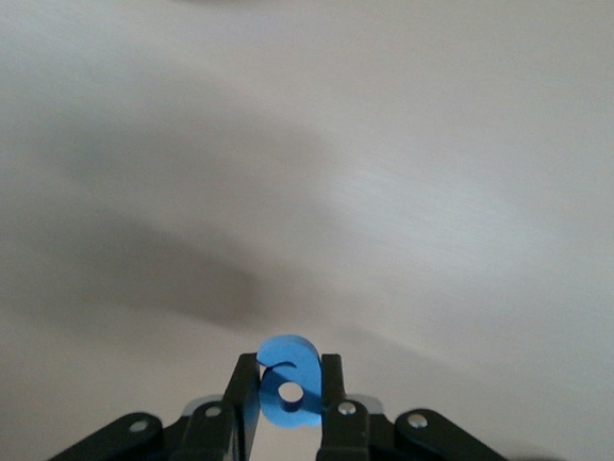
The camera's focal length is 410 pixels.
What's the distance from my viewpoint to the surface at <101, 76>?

Depth: 20.4 cm.

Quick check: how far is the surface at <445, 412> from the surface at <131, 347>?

Straight line: 18.0 cm.

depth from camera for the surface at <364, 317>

Close to 22.6 cm.

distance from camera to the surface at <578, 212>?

22.0 cm or so.

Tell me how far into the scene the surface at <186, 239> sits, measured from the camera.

I'd estimate 21.7 cm.

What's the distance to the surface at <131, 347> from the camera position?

About 22.4 cm.

